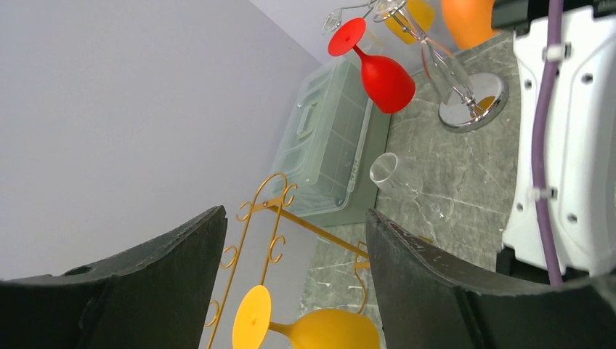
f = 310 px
1. Which is further off, the rack seen at column 273, row 203 or the surface at column 553, row 78?
A: the rack seen at column 273, row 203 B: the surface at column 553, row 78
A: the rack seen at column 273, row 203
2. Is the surface at column 57, row 267 set back farther from the camera than the surface at column 158, row 296?
A: No B: Yes
B: Yes
3. Which is farther from the spot the photo was taken from, the surface at column 244, row 66 or the surface at column 67, row 202?
A: the surface at column 67, row 202 B: the surface at column 244, row 66
B: the surface at column 244, row 66
